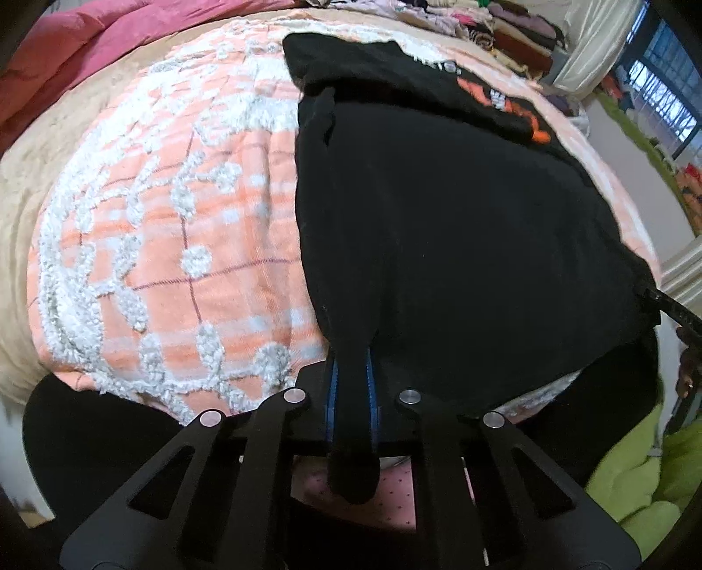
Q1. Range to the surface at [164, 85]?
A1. The distance between the lens and the surface at [164, 85] is 0.18 meters.

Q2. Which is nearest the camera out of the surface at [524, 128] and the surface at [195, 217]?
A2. Between the surface at [524, 128] and the surface at [195, 217], the one that comes first in depth is the surface at [195, 217].

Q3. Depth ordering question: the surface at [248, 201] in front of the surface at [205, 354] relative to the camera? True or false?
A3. false

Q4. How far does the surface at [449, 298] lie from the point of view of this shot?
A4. The surface at [449, 298] has a depth from the camera of 0.13 meters.

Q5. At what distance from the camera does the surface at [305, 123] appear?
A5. From the viewpoint of this photo, the surface at [305, 123] is 0.15 meters away.

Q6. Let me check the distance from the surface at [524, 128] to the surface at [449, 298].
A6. The real-world distance between the surface at [524, 128] and the surface at [449, 298] is approximately 0.26 meters.

